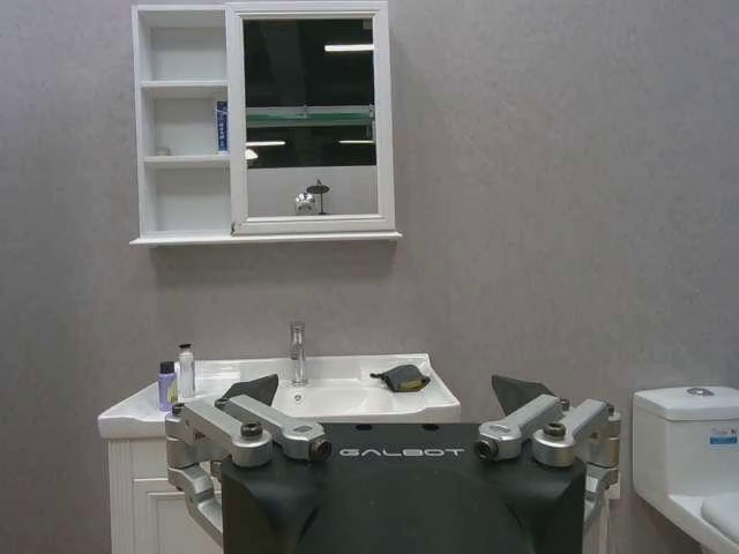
distance from camera to the taller white bottle at x=186, y=372: 1.25 m
distance camera to the spot at x=192, y=61: 1.38 m
line length the spot at x=35, y=383 to the taller white bottle at x=186, y=372: 0.59 m
real distance the spot at x=321, y=324 to the spot at x=192, y=61: 0.91 m
